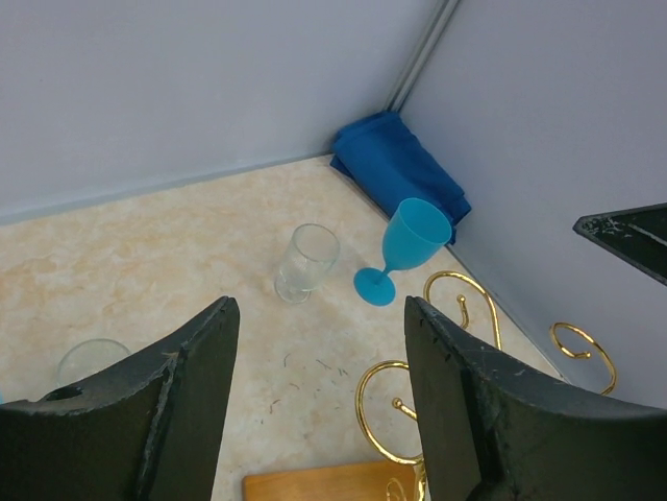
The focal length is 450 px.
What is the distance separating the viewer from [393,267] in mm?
686

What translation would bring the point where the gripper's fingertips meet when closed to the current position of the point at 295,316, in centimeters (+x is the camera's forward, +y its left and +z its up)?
(51.3, 5.2, -7.8)

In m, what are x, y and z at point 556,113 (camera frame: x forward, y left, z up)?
(0.748, -0.367, 0.226)

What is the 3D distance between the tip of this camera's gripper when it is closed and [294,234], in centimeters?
46.1

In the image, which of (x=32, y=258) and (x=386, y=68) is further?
(x=386, y=68)

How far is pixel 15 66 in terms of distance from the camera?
0.478 metres

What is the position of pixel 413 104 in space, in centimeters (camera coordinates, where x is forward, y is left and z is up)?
(95.3, -16.7, 30.7)

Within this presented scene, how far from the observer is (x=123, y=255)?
622 millimetres

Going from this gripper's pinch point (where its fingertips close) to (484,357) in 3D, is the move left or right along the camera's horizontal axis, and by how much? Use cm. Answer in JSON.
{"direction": "right", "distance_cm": 3.6}

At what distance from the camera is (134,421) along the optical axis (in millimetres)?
66

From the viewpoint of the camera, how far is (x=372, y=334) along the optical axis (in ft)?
2.272

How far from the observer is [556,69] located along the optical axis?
72.9 centimetres

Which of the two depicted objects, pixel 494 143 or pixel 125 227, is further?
pixel 494 143

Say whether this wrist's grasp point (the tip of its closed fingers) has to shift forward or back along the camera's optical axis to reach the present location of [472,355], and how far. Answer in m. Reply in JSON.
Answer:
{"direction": "back", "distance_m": 0.052}

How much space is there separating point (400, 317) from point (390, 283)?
0.212 ft

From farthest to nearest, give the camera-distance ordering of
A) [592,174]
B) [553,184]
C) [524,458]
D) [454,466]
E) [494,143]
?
[494,143]
[553,184]
[592,174]
[454,466]
[524,458]

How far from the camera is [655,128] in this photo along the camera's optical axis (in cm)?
65.4

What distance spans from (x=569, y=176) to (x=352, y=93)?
416 mm

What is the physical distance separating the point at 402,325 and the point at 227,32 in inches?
19.75

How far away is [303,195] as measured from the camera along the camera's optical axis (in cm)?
83.0

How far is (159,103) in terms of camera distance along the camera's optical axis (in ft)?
2.051

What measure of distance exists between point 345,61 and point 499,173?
35.3cm

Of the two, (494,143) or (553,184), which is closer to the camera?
(553,184)

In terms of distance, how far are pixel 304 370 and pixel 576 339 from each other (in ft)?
1.733

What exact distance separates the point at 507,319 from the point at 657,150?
0.352m

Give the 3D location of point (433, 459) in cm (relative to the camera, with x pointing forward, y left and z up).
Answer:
(11.2, -2.5, -5.2)

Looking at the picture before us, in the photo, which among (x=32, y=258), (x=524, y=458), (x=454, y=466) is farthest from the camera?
(x=32, y=258)
